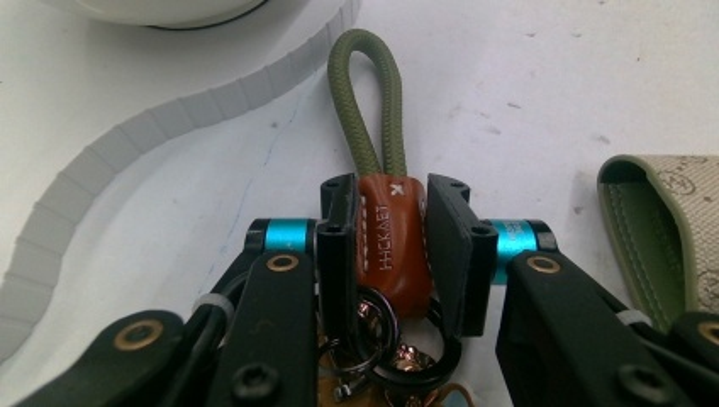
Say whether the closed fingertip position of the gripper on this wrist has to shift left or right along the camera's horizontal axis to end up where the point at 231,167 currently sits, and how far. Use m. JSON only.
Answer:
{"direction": "left", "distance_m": 0.053}

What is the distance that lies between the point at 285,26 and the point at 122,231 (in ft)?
0.293

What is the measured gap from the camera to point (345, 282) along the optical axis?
73mm

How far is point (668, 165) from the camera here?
3.88 inches

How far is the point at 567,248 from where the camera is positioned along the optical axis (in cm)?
11.1

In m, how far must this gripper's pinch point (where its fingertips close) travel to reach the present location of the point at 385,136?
0.032

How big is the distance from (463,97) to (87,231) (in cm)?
13.7

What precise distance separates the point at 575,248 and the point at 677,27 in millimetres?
132

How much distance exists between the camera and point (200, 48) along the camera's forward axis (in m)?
0.127

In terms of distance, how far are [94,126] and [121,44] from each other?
3.5 cm

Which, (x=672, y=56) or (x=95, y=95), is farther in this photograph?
(x=672, y=56)

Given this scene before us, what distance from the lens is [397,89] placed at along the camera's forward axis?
0.134m

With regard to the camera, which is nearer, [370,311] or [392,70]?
[370,311]

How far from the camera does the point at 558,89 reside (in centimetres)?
14.5

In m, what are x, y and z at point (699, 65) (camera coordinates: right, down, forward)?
(0.142, -0.057, 0.151)

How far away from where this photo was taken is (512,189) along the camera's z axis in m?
0.122

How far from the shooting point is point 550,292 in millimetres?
62

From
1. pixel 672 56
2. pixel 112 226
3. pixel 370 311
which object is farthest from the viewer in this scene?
pixel 672 56

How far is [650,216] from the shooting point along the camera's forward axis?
106mm

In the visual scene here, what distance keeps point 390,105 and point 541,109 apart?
2.33 inches

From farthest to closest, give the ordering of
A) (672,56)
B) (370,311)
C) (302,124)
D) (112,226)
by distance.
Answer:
(672,56) > (302,124) > (112,226) > (370,311)

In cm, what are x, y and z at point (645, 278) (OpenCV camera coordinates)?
(8.0, 2.1, 10.1)

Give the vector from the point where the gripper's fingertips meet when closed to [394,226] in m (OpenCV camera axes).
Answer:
(-0.001, -0.001, -0.019)

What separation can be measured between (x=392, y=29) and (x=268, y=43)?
6.2 cm

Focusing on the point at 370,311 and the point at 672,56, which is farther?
the point at 672,56

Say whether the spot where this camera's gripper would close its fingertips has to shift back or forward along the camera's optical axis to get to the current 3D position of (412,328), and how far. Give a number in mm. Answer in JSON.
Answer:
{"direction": "back", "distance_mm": 22}

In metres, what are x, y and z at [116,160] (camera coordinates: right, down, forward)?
(-0.078, -0.014, 0.118)
